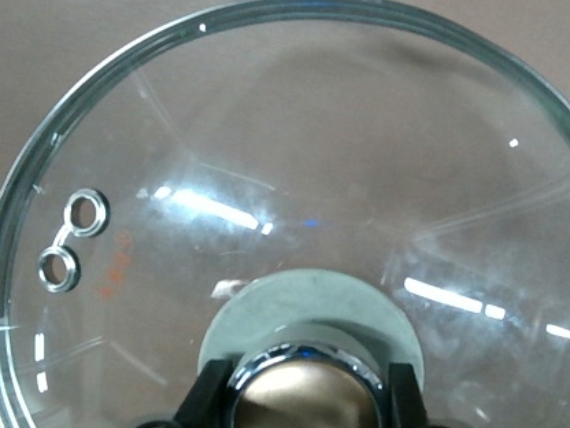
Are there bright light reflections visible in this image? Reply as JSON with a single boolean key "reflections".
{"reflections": true}
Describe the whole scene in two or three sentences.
A round, clear glass lid fills most of the view, resting over a plain brownish surface. Two small metal rings are set into the glass on the left, and a pale green disc shows near the bottom centre. In front of it, at the bottom edge, is a rounded bronze-coloured part with a shiny rim and dark pieces on either side.
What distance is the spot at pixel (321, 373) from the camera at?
13.4 centimeters
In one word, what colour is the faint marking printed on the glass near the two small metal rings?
Orange
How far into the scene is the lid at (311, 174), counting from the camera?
24.6 centimeters
